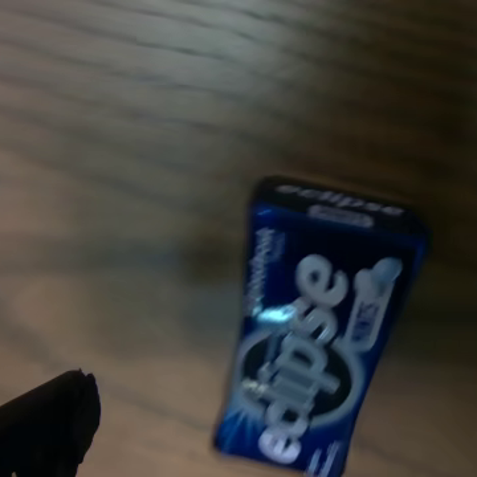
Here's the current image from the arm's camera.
Along the tool axis, the blue pack located at (319, 325) sits beyond the tool tip by nine millimetres.
Centering the claw on the blue pack located at (319, 325) means moving it three millimetres right and eight millimetres up.
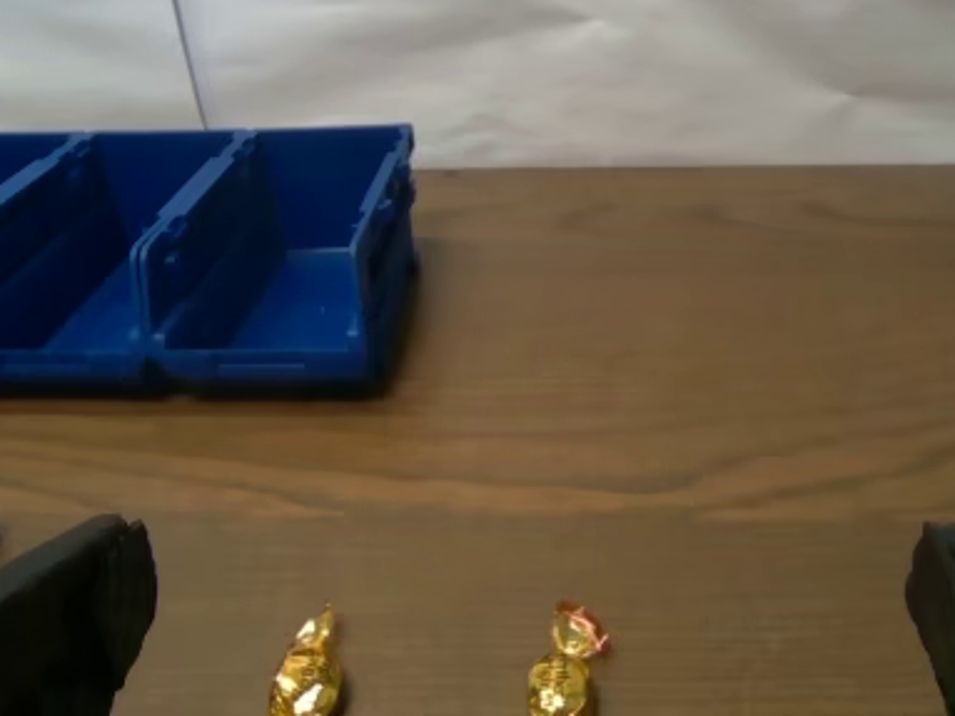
Along the tool axis, the blue tray located at (283, 280) sits beyond the tool tip by three hundred thirty-nine millimetres.
